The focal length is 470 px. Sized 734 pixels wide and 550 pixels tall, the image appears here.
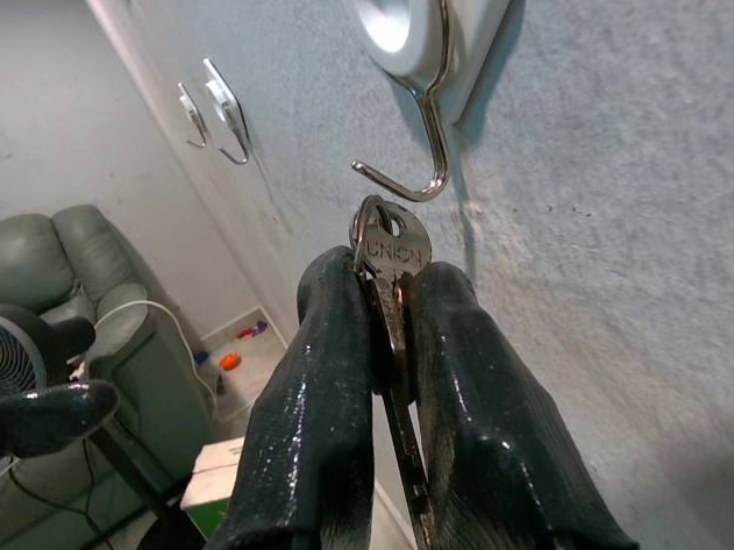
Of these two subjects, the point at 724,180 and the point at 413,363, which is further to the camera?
the point at 413,363

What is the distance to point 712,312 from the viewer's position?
73 millimetres

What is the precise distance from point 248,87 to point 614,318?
226mm

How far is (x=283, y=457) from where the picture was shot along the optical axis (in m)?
0.056

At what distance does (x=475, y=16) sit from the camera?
3.05 inches

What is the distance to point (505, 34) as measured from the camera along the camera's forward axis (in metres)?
0.080

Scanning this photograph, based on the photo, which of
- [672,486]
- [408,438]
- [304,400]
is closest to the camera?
[304,400]

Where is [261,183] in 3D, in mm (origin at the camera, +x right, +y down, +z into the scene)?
(-85, -73, 370)

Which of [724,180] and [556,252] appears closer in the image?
[724,180]

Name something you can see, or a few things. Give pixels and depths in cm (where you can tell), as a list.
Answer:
- silver key [392, 256]: 11.0 cm
- green armchair [122, 343]
- bent metal prong [423, 193]
- fan [29, 369]

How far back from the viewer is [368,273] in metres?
0.102

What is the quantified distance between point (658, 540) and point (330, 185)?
0.555 ft

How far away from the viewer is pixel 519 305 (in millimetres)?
122

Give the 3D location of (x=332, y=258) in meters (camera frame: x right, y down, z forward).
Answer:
(-0.008, -0.004, 0.100)

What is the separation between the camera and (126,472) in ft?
3.453

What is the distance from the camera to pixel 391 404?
3.36 inches

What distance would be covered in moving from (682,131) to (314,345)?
0.059 m
